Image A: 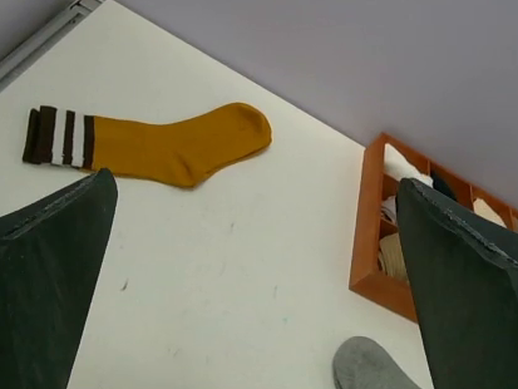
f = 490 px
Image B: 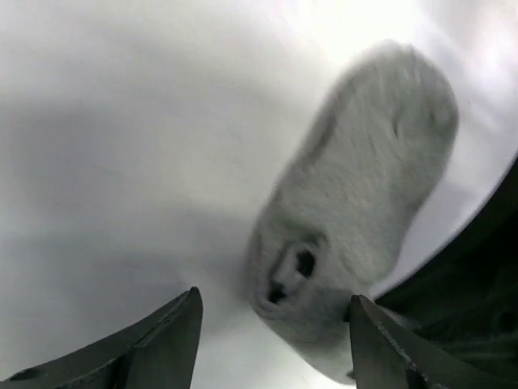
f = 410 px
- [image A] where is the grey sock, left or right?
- Right.
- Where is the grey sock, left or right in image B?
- Right.
